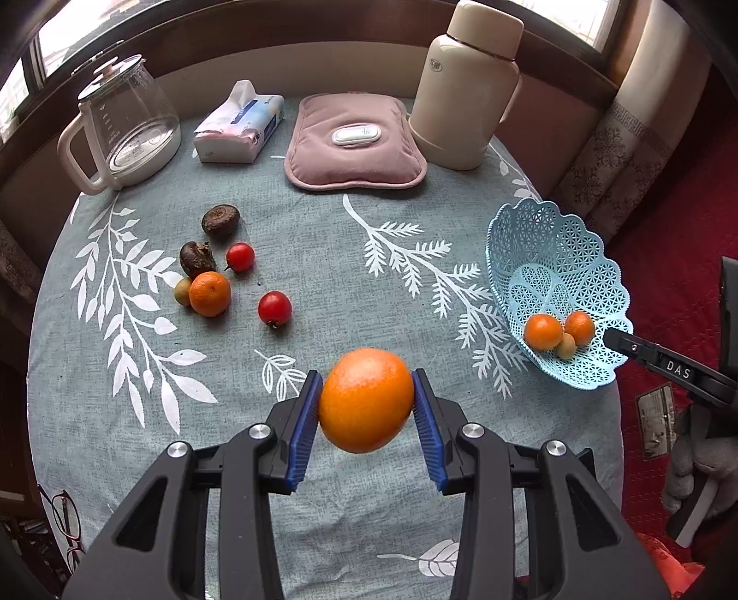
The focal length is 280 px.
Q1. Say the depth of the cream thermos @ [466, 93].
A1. 257 mm.

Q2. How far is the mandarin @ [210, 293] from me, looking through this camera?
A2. 217 mm.

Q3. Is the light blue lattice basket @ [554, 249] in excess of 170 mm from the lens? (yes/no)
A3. Yes.

